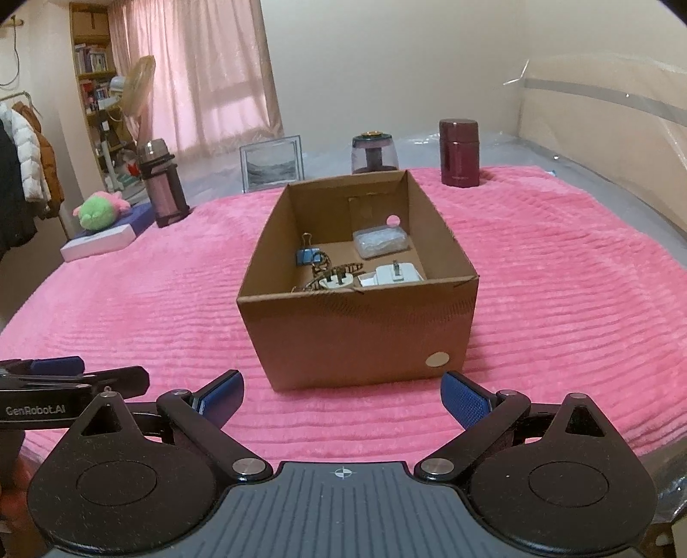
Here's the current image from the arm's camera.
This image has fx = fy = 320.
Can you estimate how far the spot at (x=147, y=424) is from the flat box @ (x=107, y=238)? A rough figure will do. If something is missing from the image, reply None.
1.04 metres
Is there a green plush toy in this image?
Yes
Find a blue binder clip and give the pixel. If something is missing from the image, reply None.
(x=307, y=255)
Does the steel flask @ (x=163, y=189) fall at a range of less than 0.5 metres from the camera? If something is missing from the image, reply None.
No
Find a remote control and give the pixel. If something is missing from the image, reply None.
None
